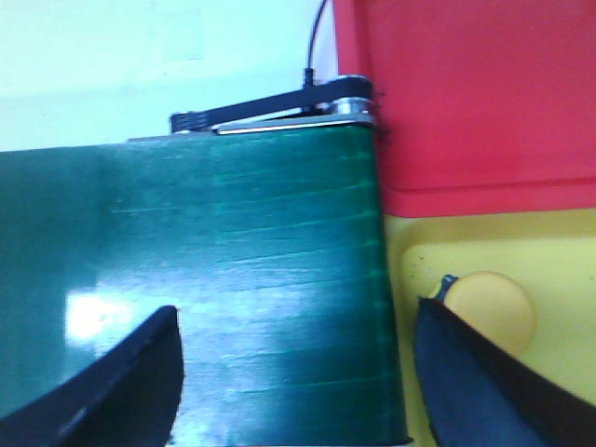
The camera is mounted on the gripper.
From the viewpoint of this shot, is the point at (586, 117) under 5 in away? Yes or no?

no

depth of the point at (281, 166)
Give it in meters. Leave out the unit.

0.230

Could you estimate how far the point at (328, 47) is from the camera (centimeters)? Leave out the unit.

32.5

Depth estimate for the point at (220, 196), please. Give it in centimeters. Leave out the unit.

23.0

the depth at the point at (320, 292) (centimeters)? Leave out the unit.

21.6

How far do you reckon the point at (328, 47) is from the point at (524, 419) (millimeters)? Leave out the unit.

298

